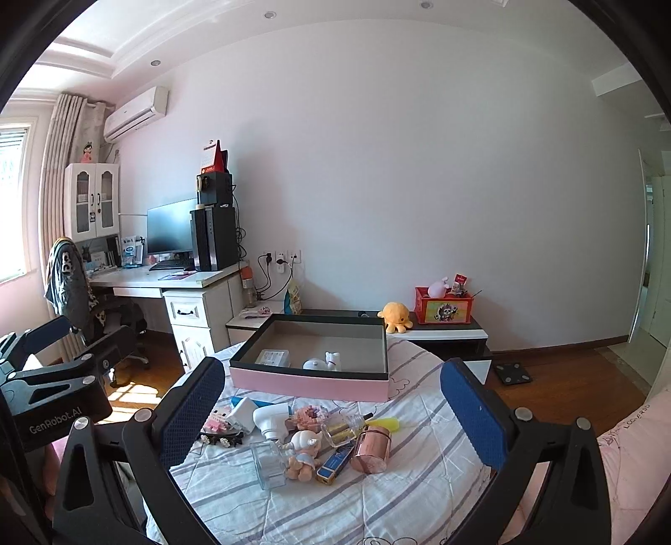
From the lens, pixel (137, 201) is about 5.7 ft away.
Of pixel (309, 163) and pixel (245, 416), the more remote from the camera is pixel (309, 163).
Pixel (370, 279) lies at a distance from pixel (202, 211) of about 3.6 ft.
In the comparison between pixel (202, 211) and pixel (370, 279), the closer to the camera is pixel (202, 211).
Judging by eye, pixel (472, 362) is 4.0 ft from the camera.
The photo places pixel (360, 94) at a depth of 4.4 ft.
The straight-line distance between pixel (137, 201) and pixel (360, 94) is 6.6 ft.
